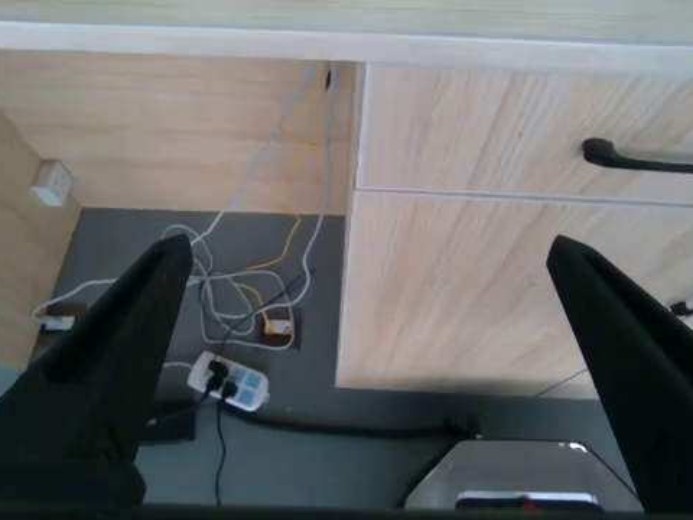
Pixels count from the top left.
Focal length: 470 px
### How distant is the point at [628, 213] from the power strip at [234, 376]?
0.843 meters

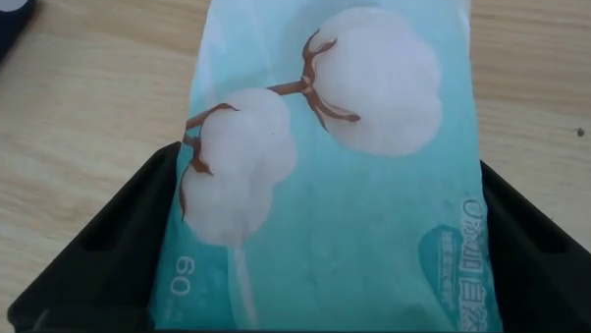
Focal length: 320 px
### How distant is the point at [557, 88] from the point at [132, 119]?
0.227 meters

